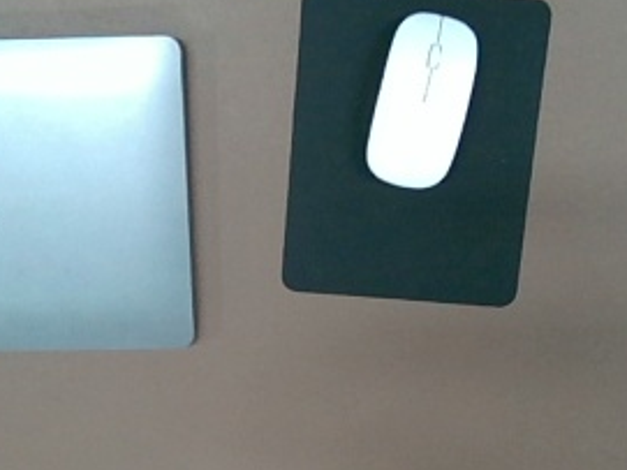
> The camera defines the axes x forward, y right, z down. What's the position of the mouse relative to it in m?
[0.574, 0.076, -0.118]
